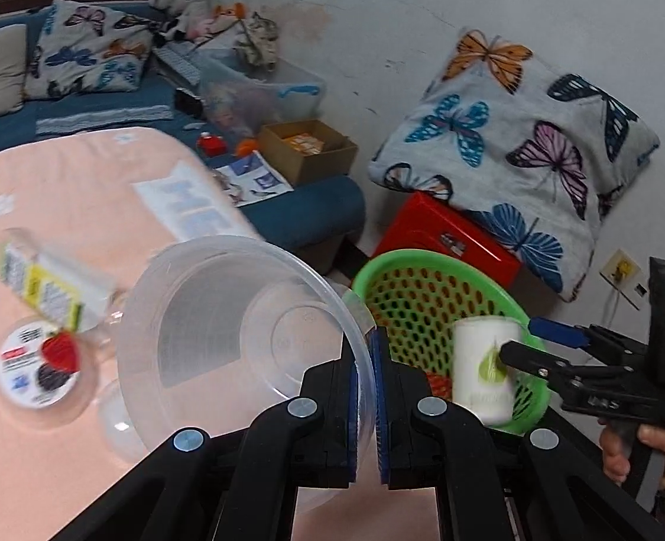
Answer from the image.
What's the camera's distance to the spot at pixel (547, 390)? Answer in inches. A rough figure will do. 14 in.
Q: distance between the spot at pixel (617, 348) and the spot at pixel (193, 73)? Answer in inches. A rough figure will do. 62 in.
Give the depth of the spot at pixel (617, 348) relative to the camera. Answer in inches. A rough figure will do. 9 in.
How far into the scene is the spot at pixel (401, 459), counting from the camera? Answer in inches. A rough figure will do. 3 in.
Given 30 in, is the spot at pixel (265, 14) nearer the camera than that? Yes or no? No.
Does the camera see the spot at pixel (83, 261) at a greater distance than the spot at pixel (193, 73)? Yes or no? No.
